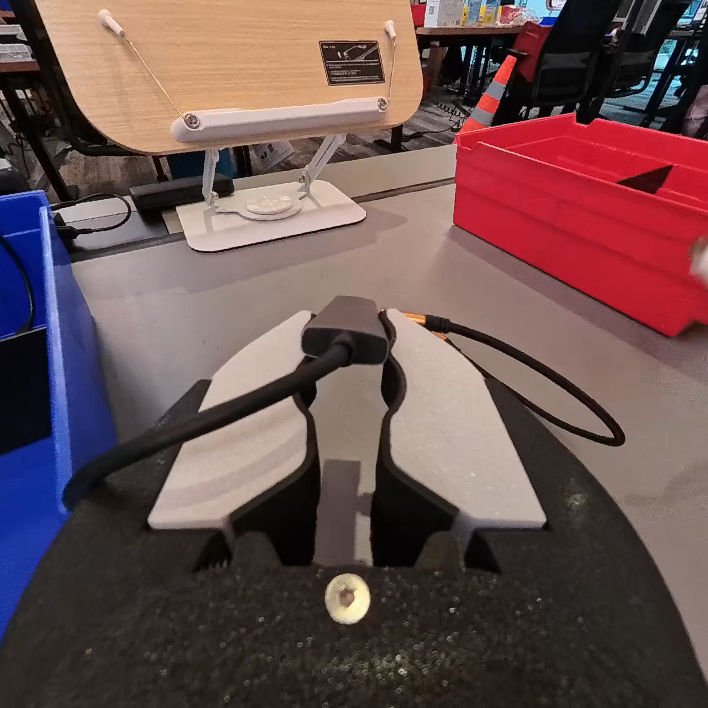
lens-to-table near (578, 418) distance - 25.1 cm.
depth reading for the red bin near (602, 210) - 30.5 cm.
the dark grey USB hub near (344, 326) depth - 9.4 cm.
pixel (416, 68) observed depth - 40.1 cm.
